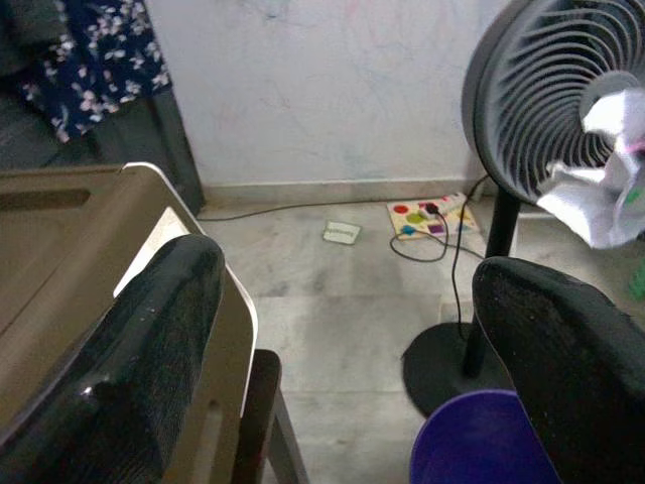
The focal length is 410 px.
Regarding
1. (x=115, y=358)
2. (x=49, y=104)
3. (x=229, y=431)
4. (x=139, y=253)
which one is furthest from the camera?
(x=49, y=104)

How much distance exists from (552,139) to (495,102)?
88 millimetres

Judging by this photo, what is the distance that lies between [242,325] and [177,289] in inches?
13.64

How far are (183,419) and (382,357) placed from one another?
0.96 metres

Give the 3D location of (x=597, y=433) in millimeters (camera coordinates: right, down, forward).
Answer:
(41, 29, 62)

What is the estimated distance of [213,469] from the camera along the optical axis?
0.998 ft

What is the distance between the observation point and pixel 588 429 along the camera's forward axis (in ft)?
0.21

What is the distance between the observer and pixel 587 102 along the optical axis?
43.6cm

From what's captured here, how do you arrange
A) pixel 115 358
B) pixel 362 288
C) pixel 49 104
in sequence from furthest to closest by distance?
pixel 362 288, pixel 49 104, pixel 115 358

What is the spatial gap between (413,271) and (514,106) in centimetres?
80.0

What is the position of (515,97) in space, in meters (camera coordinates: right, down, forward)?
(0.205, -0.158, 0.440)

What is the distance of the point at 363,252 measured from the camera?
1.28 meters

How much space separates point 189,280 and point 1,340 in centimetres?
18.2

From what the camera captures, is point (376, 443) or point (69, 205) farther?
point (376, 443)

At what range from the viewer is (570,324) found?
0.221ft

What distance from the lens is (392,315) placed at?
1.09 m

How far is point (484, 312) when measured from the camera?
0.10 meters

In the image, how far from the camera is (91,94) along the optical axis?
0.83 metres

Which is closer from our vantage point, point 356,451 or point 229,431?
point 229,431

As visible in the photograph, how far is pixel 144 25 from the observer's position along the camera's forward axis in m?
0.95

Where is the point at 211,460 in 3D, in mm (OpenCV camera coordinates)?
(-86, 162, 305)

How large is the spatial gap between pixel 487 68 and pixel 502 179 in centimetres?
13.0

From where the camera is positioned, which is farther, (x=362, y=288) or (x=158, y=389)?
(x=362, y=288)
